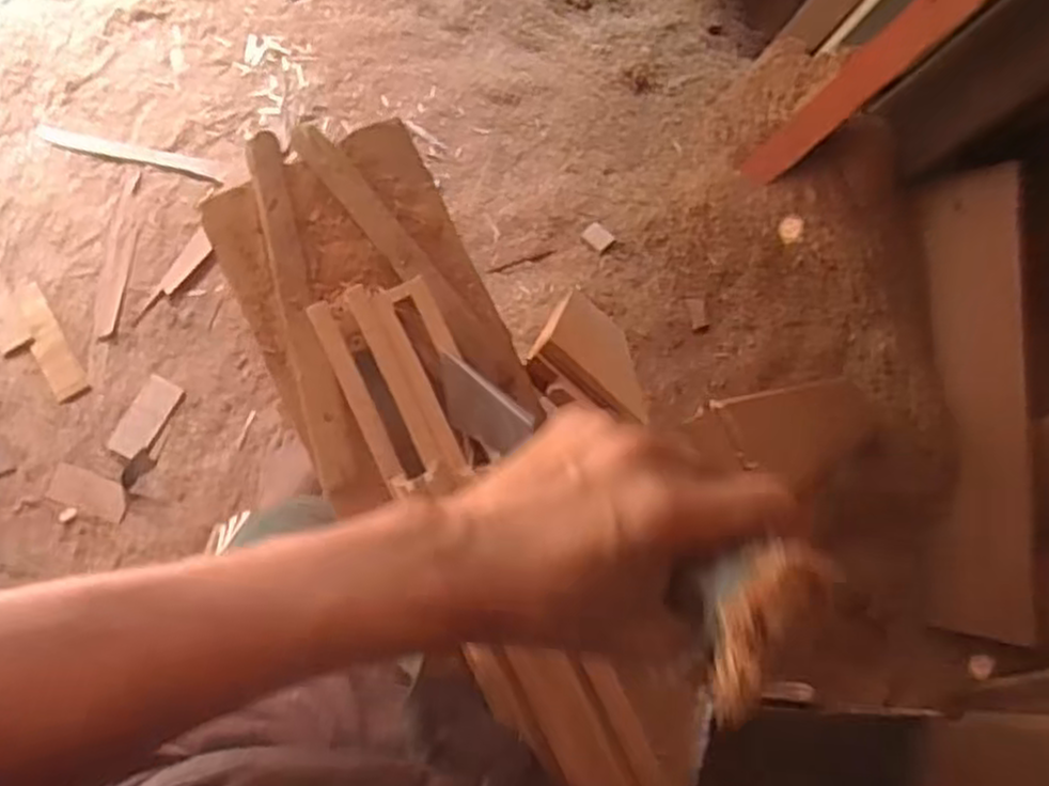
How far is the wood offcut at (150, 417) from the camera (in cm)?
125.1
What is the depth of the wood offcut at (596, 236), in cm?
122.3
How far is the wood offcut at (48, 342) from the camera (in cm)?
125.9
